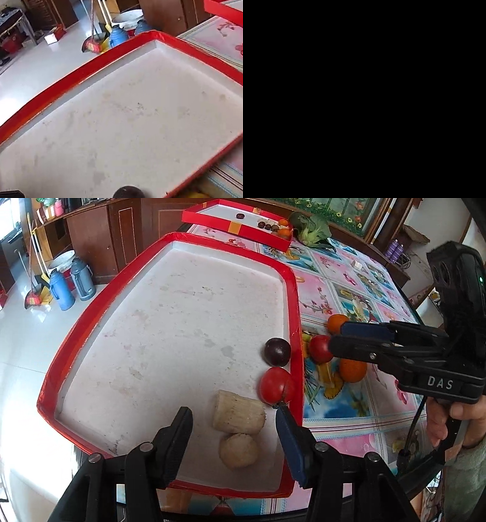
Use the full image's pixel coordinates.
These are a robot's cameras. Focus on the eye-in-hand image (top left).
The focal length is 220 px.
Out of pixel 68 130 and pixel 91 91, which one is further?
pixel 91 91

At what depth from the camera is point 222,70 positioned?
230mm

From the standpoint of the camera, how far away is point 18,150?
0.262m

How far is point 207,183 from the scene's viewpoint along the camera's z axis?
0.166m

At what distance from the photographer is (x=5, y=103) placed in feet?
7.586

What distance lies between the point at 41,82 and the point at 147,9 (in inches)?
52.72

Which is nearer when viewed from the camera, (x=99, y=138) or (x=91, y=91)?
(x=99, y=138)

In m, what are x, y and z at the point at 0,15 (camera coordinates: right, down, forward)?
(-2.147, -1.591, 3.364)

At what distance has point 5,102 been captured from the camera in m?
2.347

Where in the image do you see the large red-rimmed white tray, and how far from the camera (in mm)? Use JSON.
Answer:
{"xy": [221, 153], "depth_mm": 153}

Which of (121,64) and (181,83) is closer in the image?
(181,83)

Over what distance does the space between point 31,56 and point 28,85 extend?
0.943 metres

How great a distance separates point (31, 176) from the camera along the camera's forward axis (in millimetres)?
224

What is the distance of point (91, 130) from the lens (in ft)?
0.805

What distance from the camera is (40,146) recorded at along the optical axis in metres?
0.254

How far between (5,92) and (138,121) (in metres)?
2.737

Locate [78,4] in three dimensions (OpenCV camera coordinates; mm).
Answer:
(-836, -1795, 3893)

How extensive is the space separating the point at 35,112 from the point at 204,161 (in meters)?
0.217
